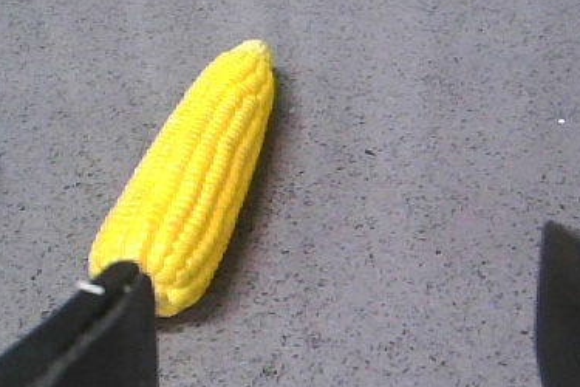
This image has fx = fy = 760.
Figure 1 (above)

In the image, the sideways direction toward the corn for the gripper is left.
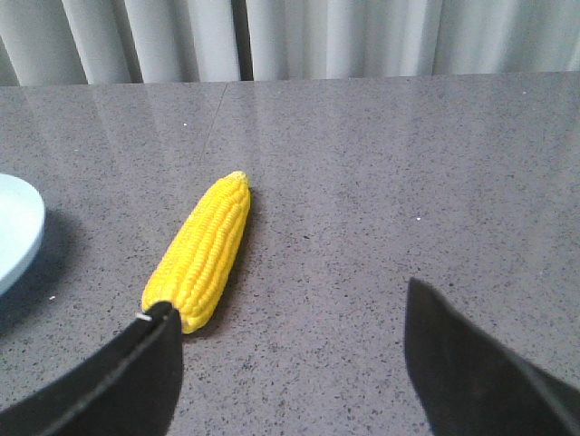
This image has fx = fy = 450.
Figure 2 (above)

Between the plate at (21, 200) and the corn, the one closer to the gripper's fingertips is the corn.
